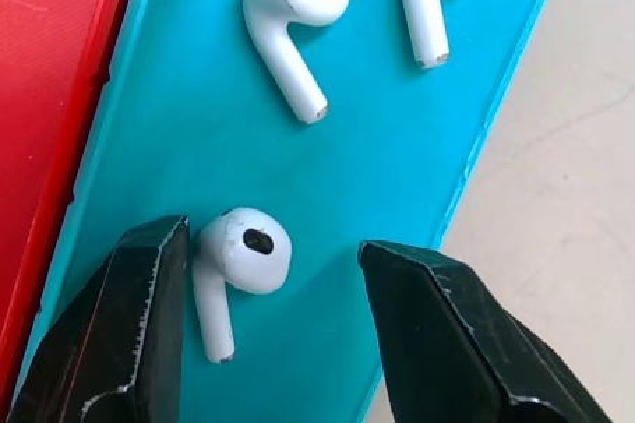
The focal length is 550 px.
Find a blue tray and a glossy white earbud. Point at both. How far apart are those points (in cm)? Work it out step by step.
Blue tray: pixel (197, 137), depth ≈ 9.6 cm
Glossy white earbud: pixel (243, 251), depth ≈ 9.5 cm
Gap in the image plane ≈ 2.1 cm
Depth gap = 9.6 - 9.5 = 0.1 cm
Straight-line distance = sqrt(gap in the image plane^2 + depth gap^2) = sqrt(2.1^2 + 0.1^2) = 2.1 cm
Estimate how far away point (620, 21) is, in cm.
11.2
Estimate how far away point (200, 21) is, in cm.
9.2
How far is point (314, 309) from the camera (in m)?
0.107
